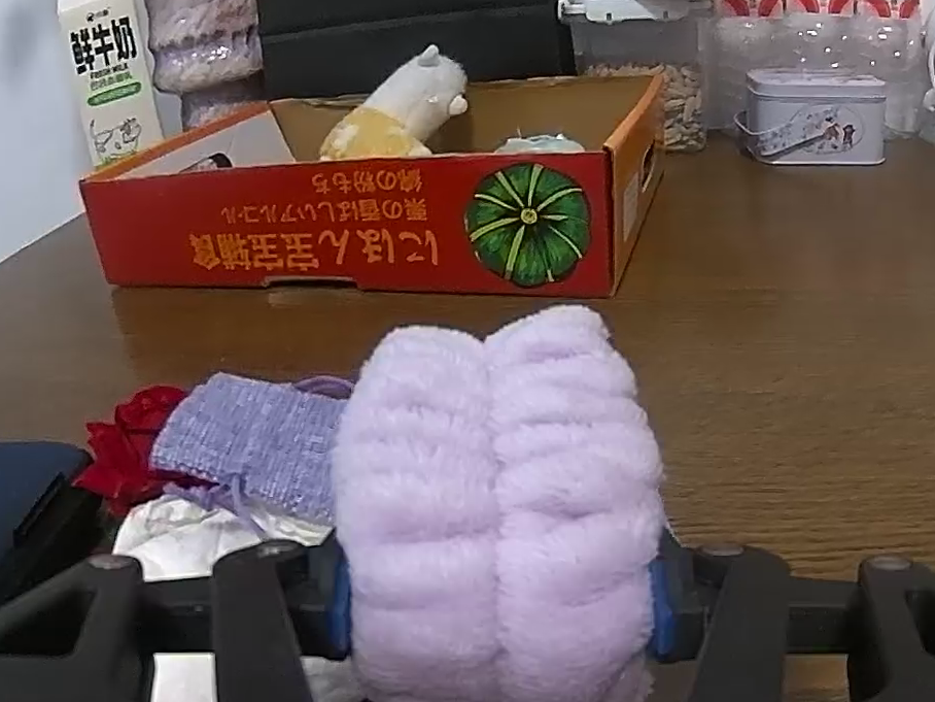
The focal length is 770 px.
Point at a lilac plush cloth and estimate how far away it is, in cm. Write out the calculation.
Position in the image: (496, 474)
Opposite edges: (336, 524), (661, 509)
Size in pixels = √((661 - 336)² + (524 - 509)²) = 325 px
Physical size ≈ 4.6 cm
Distance = focal length · physical size / size in pixels = 770 · 4.6 / 325 = 10.9 cm
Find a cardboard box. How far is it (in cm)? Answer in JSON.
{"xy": [233, 200], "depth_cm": 38.5}
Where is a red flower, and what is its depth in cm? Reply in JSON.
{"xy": [118, 474], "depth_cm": 21.7}
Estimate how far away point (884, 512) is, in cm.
20.2
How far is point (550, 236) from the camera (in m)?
0.344
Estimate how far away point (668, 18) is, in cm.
52.1
